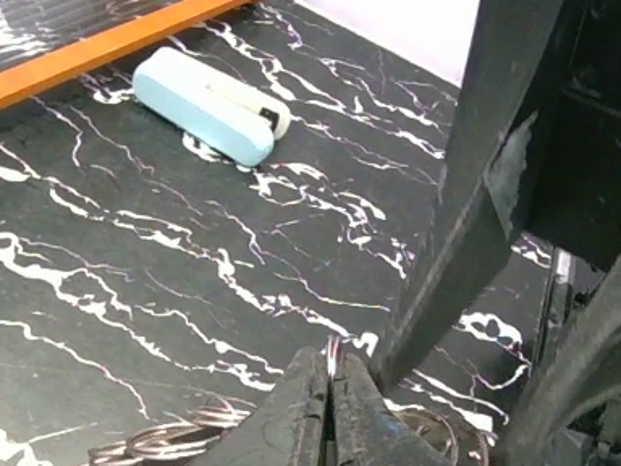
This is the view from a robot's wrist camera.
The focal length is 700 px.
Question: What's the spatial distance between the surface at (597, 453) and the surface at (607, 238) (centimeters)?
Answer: Approximately 27 centimeters

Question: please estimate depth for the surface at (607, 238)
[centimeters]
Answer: Approximately 20 centimeters

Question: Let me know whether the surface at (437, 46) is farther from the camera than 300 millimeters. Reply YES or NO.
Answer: YES

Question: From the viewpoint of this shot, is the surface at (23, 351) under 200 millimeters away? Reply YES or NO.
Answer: NO

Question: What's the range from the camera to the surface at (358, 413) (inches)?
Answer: Approximately 4 inches

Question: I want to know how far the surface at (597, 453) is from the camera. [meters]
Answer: Approximately 0.41 meters

